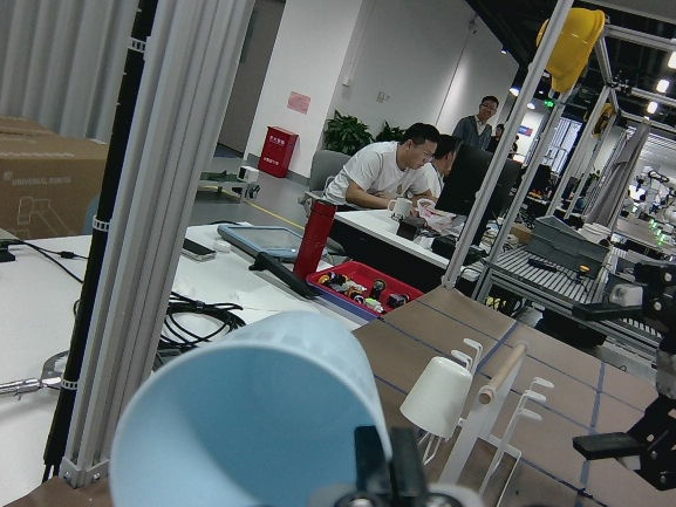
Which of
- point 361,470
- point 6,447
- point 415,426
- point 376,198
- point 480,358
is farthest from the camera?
point 376,198

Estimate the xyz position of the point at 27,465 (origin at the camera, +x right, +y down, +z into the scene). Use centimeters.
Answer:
(-35.9, 24.6, 63.0)

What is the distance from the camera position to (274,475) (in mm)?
198

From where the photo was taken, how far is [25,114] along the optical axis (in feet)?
11.090

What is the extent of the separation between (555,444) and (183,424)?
882mm

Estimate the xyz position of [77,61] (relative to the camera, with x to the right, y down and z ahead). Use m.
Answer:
(-1.650, -1.219, 3.511)

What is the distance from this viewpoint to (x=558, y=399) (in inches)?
42.81

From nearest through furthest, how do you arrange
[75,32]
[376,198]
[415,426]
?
[415,426] < [376,198] < [75,32]

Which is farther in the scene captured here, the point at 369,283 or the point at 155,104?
the point at 369,283

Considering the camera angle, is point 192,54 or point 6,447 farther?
point 6,447

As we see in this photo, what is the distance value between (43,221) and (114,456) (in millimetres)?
3010

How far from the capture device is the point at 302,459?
203mm

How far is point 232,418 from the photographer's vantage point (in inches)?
7.89

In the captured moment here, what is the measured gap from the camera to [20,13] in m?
3.120

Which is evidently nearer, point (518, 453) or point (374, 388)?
point (374, 388)

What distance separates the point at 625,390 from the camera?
1.257m

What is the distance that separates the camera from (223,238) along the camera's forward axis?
5.168 ft

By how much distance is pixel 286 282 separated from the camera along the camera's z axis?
1394 mm

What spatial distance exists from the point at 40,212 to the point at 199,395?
296.6 centimetres

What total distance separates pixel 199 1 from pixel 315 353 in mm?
343

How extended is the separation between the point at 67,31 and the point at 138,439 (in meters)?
3.850

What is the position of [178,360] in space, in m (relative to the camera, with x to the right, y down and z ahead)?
(-0.050, 0.033, 0.170)

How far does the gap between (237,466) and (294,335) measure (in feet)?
0.209
